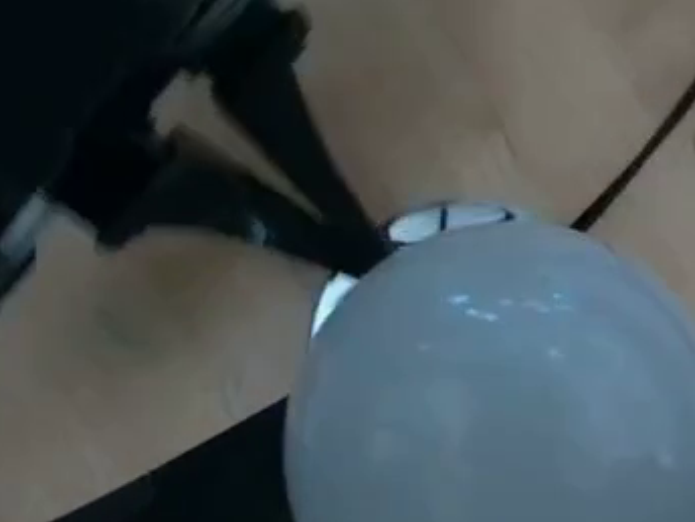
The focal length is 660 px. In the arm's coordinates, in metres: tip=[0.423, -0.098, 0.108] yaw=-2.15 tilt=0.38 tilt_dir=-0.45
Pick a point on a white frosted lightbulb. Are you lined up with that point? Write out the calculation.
White frosted lightbulb: pixel (514, 438)
Where the gripper would land: (510, 411)
Offset right in the picture ≈ -0.001 m
Offset up in the picture ≈ 0.002 m
Picture right, in the arm's axes = (cos(yaw), sin(yaw)) = (cos(-2.15), sin(-2.15)) = (-0.547, -0.837)
Picture up, in the arm's axes = (-sin(yaw), cos(yaw)) = (0.837, -0.547)
Move = offset right · picture right + offset up · picture up = -0.001 · (-0.547, -0.837) + 0.002 · (0.837, -0.547) = (0.002, 0.000) m
New position = tip + move = (0.423, -0.098) + (0.002, 0.000) = (0.425, -0.098) m
Distance to move = √(0.002² + 0.000²) = 0.002 m
Lined up (within 0.02 m)? 0.002 < 0.02, so yes
